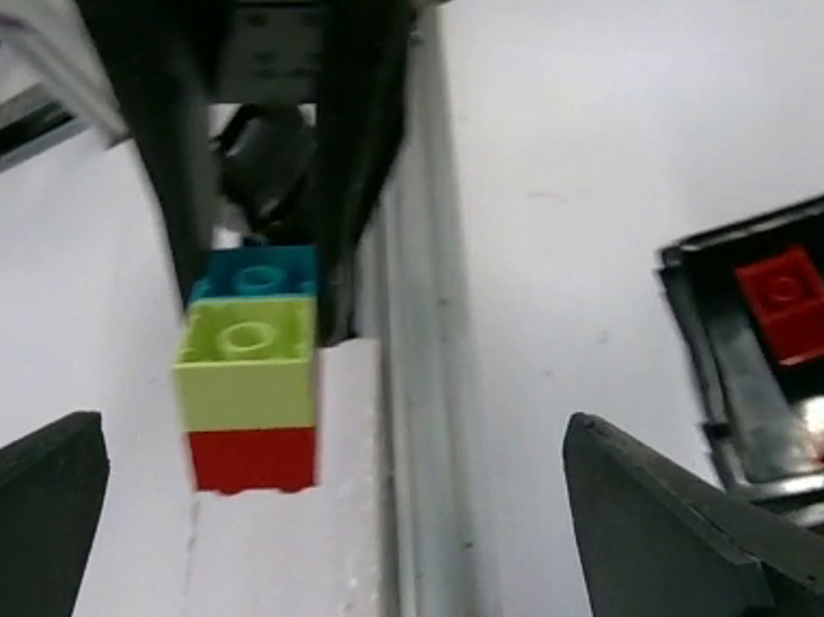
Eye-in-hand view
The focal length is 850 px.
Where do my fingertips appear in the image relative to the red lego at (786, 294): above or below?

Below.

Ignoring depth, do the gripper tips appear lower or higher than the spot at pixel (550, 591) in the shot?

Higher.

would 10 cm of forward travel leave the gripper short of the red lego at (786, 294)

Yes.

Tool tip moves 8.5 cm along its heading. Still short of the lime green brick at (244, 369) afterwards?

No.

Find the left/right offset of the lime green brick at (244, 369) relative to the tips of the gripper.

Left: 2.3 cm.

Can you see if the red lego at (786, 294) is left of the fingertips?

No.

